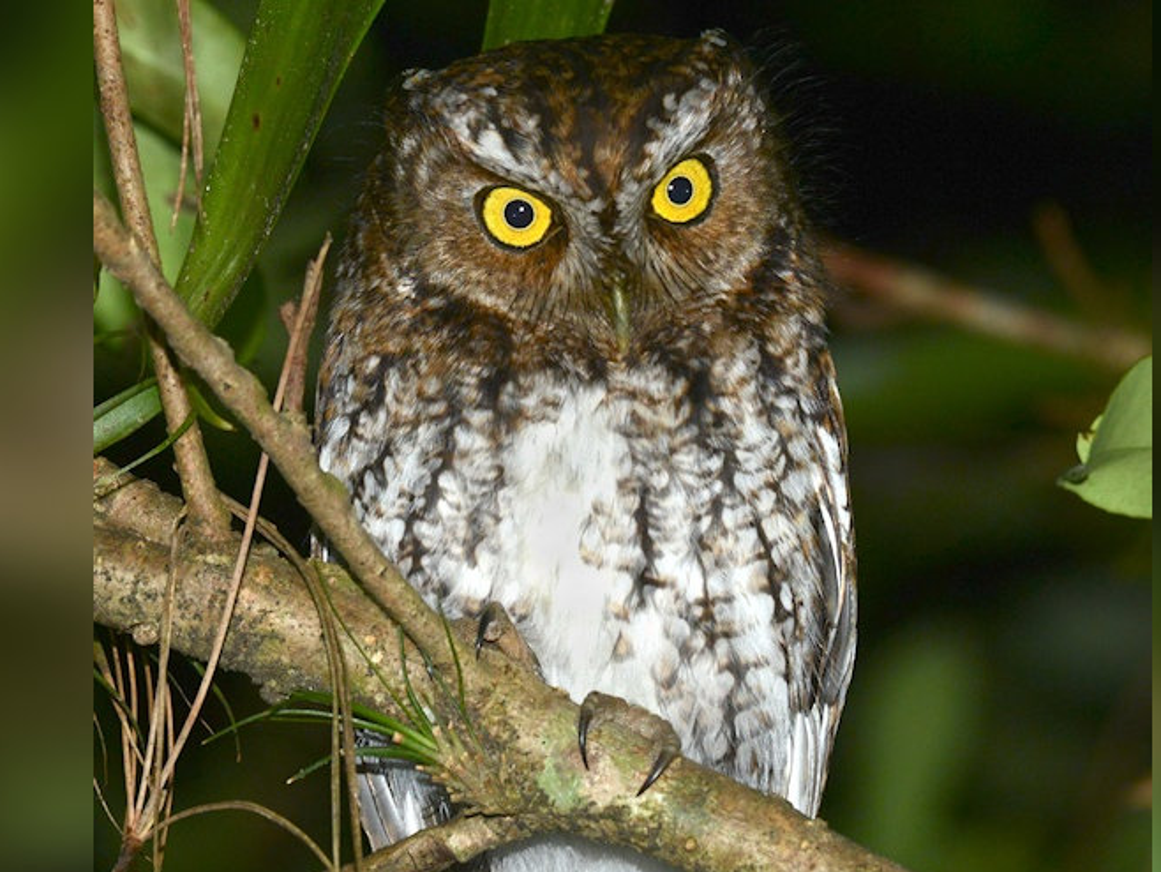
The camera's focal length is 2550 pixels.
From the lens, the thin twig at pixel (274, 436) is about 54.5 cm away.
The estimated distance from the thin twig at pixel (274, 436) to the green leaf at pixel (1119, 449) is 17.7 cm.
